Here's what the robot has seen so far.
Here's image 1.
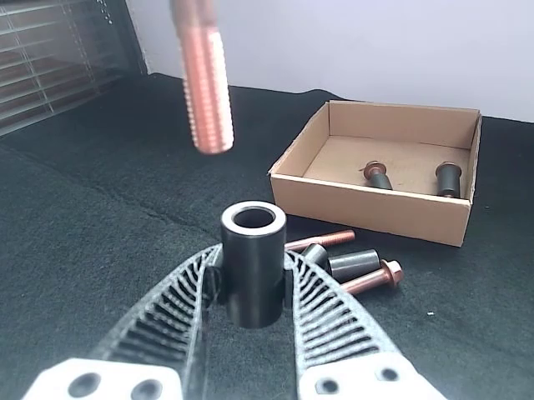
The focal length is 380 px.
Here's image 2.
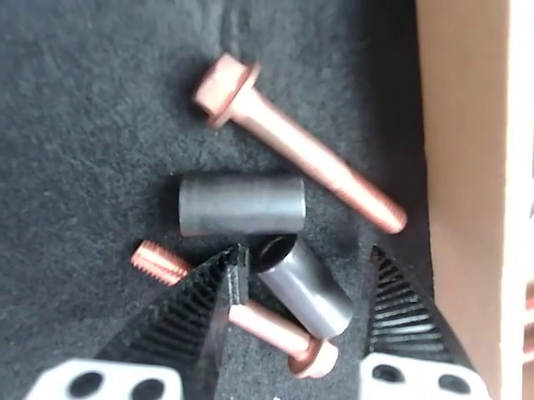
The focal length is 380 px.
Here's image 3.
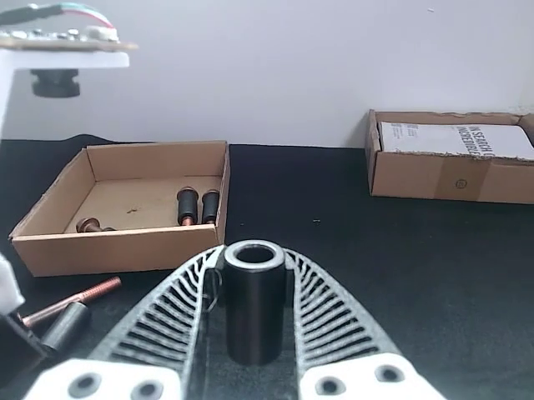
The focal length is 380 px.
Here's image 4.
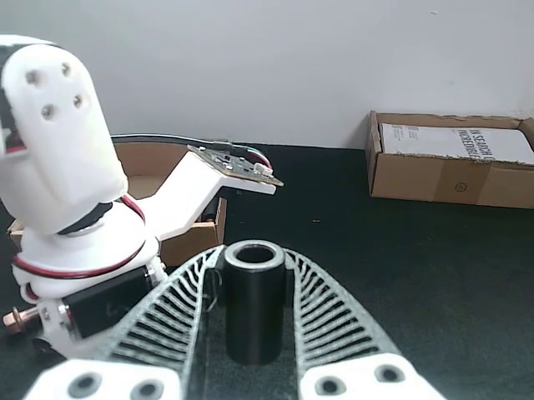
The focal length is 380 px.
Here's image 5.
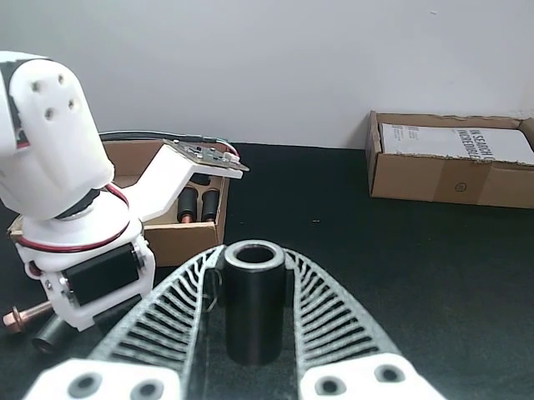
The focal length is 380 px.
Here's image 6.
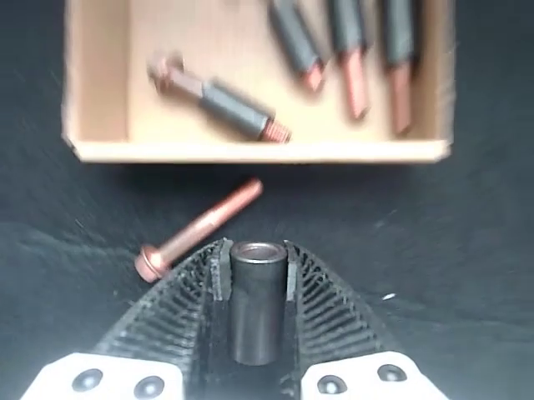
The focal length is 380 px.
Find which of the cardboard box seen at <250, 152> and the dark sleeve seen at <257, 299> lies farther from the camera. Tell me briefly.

Looks like the cardboard box.

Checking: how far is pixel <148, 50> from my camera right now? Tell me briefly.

Roughly 207mm.

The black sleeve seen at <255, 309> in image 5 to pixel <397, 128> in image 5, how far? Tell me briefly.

About 376mm, straight-line.

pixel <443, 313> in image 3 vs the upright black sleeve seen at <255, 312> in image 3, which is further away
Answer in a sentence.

Pixel <443, 313> in image 3 sits farther back.

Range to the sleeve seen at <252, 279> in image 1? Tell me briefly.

Close to 118mm.

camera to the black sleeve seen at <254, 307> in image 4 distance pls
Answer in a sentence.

I'd say 122mm.

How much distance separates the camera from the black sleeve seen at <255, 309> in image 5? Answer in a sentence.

I'd estimate 122mm.

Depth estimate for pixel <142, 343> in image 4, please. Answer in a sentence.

I'd estimate 89mm.

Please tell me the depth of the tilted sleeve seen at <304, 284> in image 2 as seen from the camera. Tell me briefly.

144mm.

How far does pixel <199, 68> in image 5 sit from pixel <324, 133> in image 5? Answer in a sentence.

I'd say 174mm.

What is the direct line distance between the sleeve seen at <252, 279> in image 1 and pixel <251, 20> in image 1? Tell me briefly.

509mm or so.

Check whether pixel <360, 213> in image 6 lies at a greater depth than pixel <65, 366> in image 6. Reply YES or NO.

YES

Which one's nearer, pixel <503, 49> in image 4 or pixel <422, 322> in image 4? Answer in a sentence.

Pixel <422, 322> in image 4 sits closer.

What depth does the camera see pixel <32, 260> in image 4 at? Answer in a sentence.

The camera is 171mm from pixel <32, 260> in image 4.

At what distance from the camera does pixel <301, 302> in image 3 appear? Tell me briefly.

Estimated at 106mm.

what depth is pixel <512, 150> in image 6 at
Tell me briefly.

Roughly 187mm from the viewpoint.

